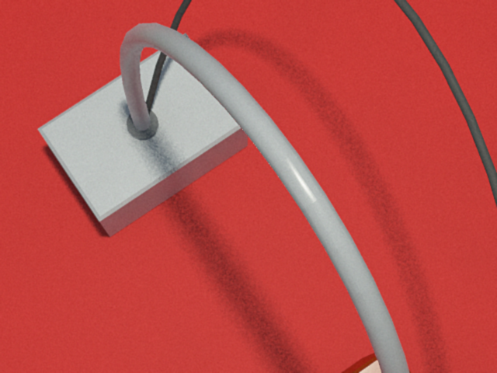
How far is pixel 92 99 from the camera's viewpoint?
0.731 m

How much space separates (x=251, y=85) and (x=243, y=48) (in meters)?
0.025

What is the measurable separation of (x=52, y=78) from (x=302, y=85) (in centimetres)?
16.3

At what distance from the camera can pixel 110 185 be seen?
72.1cm

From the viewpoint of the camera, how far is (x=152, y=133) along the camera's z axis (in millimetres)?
722

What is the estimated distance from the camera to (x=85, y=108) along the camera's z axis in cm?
73.0

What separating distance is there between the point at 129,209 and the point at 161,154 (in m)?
0.042

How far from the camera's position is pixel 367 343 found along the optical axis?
0.773 m

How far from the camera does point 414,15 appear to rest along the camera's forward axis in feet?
1.664

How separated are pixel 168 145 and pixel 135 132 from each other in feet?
0.068

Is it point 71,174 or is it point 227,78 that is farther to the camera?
point 71,174

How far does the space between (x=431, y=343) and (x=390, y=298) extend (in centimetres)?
3.8

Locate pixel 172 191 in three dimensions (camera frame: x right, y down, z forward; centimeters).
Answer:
(-4.8, 0.3, 77.4)

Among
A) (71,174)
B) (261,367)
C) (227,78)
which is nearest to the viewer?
(227,78)

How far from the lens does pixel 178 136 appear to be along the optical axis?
2.386ft

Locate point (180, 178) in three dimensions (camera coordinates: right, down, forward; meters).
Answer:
(-0.042, -0.005, 0.753)

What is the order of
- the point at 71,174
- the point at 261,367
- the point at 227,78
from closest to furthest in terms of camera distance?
the point at 227,78
the point at 71,174
the point at 261,367

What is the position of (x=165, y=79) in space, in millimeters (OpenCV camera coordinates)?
(-50, -64, 733)

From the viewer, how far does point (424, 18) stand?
31.98 inches

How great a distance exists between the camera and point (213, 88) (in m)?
0.433

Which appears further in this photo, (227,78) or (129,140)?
(129,140)

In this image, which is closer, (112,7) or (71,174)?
(71,174)

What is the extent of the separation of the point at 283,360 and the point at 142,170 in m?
0.152
